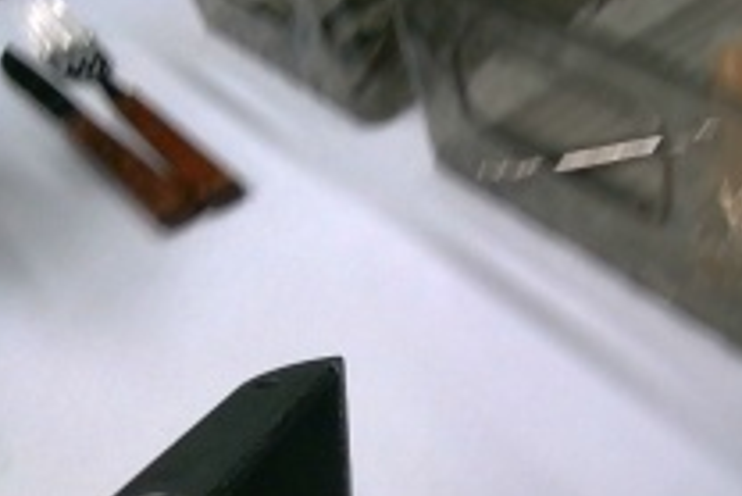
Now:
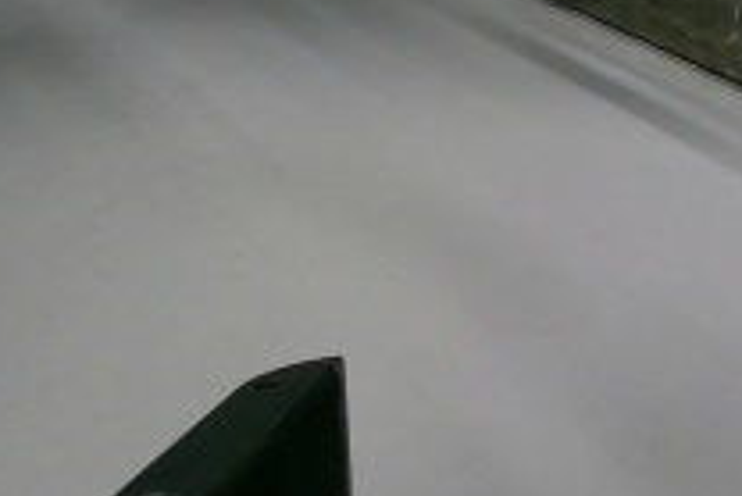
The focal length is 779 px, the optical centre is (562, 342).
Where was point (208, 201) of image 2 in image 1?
[109, 458]
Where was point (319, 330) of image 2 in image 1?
out of view
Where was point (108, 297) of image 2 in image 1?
out of view
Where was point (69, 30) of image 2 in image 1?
out of view
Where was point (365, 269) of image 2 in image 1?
out of view
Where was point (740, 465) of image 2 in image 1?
out of view
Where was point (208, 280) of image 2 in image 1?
out of view
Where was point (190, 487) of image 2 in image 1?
on the gripper
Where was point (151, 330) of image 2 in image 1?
out of view
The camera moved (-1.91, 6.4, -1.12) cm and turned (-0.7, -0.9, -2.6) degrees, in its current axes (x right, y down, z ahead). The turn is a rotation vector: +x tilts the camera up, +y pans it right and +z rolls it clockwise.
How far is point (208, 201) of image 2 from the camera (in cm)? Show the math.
Match in image 1: (109, 458)
Lens distortion: small
Without the rotation = (109, 458) rotated by (0.7, 0.9, 2.6) degrees = (121, 427)
Disparity in y = 427 − 201 = 226 px
Pixels from centre = 427 − 342 = 85 px
Depth = (focal length × move down − pixels from centre × move ahead) ÷ disparity = (779 × 6.4 − 85 × (-1.12)) ÷ 226 = (4985.6 − (-95.2)) ÷ 226 = 5080.8 ÷ 226 = 22.5 cm
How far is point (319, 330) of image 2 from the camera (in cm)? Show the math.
Match in image 1: out of view, so can't triangulate
Depth by eye ≈ 18.4 cm
